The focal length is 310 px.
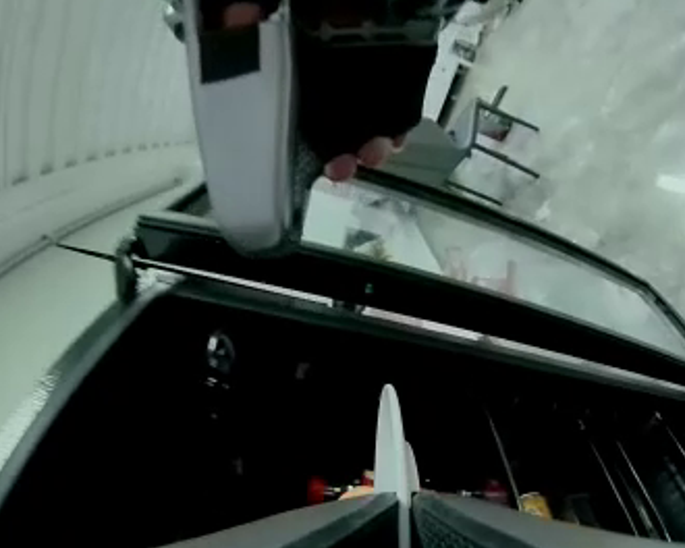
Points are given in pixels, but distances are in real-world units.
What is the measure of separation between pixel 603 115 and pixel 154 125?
349.8 centimetres

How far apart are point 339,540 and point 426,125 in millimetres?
1507

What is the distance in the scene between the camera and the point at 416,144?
4.496ft

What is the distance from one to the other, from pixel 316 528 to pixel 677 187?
126.7 cm

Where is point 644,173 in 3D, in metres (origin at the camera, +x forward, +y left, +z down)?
(0.807, -1.027, -0.423)

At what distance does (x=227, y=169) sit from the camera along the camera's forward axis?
11.1cm

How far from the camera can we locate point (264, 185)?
0.370 feet

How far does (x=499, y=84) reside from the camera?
227.4 cm

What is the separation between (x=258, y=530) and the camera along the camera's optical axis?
6.6 centimetres

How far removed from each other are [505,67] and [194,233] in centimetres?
296.4

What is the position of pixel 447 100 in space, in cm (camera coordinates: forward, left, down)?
(337.9, -111.6, -204.3)

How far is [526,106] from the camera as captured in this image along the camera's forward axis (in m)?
1.757

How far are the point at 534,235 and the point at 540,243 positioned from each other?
2.2cm

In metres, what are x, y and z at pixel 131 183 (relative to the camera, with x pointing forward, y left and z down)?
(2.537, 1.784, -0.811)

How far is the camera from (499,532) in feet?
0.185

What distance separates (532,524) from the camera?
2.24 inches

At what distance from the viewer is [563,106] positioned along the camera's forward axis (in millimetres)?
1370
